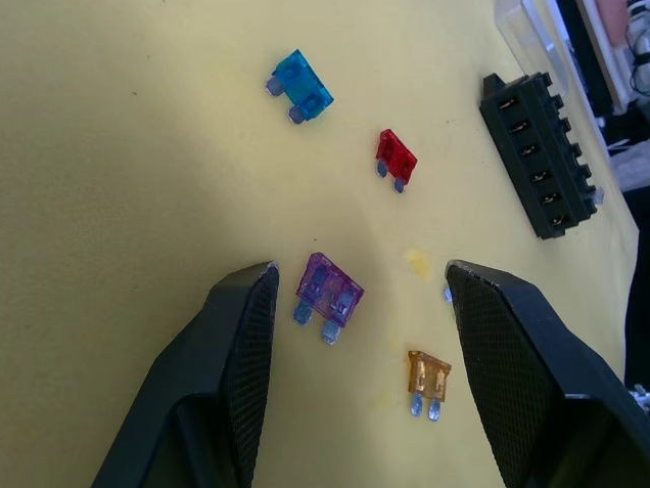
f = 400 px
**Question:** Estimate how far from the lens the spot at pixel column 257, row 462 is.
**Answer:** 8.3 cm

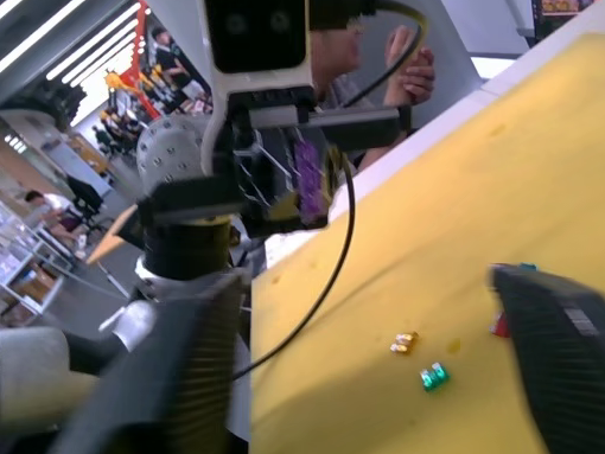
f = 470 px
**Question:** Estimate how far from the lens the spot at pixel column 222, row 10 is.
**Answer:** 19.3 cm

